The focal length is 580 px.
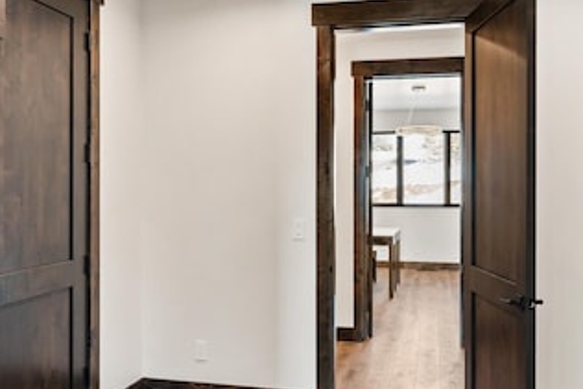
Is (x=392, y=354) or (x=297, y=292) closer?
(x=297, y=292)

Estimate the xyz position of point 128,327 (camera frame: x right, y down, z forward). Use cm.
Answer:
(-99, 81, 358)

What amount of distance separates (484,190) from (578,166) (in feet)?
1.99

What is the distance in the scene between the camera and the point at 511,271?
8.29 feet

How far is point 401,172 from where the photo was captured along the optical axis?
906 cm

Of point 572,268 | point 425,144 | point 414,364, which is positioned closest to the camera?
point 572,268

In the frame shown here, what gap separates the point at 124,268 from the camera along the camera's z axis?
140 inches

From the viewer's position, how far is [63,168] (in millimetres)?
3023

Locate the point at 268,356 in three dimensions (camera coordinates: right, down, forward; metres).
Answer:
(-0.13, 0.99, 3.54)

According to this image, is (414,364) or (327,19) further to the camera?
(414,364)

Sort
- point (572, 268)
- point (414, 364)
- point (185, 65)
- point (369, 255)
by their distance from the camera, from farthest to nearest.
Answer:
point (369, 255), point (414, 364), point (185, 65), point (572, 268)

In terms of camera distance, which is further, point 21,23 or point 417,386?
point 417,386

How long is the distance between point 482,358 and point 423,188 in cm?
623

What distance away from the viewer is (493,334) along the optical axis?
9.08ft

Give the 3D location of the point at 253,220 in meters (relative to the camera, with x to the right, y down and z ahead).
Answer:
(-0.22, 0.16, 3.55)

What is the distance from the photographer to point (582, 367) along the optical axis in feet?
10.1

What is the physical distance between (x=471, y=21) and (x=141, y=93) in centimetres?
204

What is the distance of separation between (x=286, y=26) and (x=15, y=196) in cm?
177

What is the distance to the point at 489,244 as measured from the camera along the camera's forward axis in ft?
9.22

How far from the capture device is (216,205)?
361 cm

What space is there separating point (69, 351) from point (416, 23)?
2.61 metres

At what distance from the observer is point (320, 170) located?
11.3 feet

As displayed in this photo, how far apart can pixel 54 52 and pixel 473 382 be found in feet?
9.07
